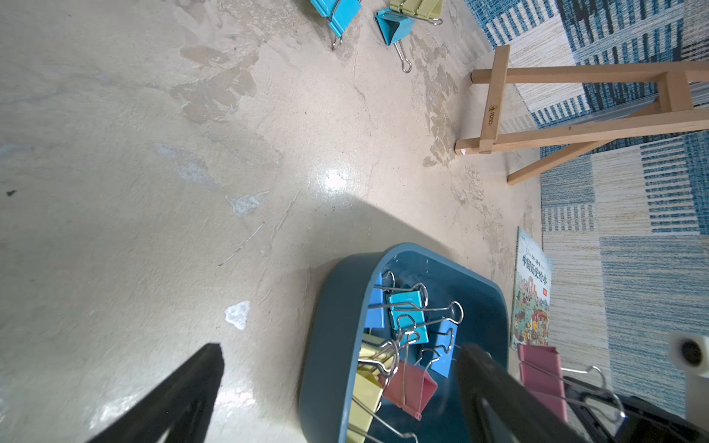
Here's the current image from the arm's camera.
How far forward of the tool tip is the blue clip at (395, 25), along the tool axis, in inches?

10.7 inches

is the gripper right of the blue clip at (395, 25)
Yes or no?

No

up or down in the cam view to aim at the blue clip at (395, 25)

Up

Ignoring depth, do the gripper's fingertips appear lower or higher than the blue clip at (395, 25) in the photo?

Lower

